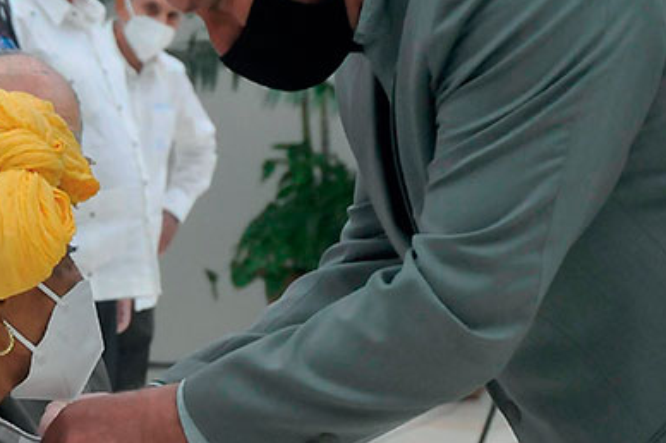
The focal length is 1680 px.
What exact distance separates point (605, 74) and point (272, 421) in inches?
19.7

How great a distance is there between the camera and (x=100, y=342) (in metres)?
2.13

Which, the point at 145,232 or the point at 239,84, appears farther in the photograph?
the point at 239,84

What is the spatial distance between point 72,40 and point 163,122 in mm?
1381

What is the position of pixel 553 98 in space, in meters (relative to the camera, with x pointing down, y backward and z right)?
(-0.12, -1.70, 0.22)

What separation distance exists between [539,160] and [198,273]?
7510 millimetres

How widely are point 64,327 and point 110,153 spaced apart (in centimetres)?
284

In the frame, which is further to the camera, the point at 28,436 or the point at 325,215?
the point at 325,215

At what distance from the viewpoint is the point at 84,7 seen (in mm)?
4857

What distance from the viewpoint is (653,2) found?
1768mm

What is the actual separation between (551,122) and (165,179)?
4.74m

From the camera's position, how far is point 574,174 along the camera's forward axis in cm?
172

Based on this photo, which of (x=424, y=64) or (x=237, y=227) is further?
(x=237, y=227)

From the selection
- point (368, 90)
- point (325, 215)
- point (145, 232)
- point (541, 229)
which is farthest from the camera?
point (325, 215)

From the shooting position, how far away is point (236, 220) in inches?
360

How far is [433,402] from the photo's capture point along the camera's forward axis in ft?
5.81

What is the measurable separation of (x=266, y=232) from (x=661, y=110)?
689cm

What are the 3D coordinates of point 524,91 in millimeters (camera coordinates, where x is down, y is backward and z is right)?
(-131, -1711, 193)

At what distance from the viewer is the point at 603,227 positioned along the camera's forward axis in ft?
6.04

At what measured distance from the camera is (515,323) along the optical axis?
5.69 feet

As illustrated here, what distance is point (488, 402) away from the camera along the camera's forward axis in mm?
8650

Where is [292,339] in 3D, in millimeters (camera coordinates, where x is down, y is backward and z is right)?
(126, -1809, -43)

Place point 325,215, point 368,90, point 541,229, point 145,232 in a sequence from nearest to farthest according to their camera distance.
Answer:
point 541,229, point 368,90, point 145,232, point 325,215
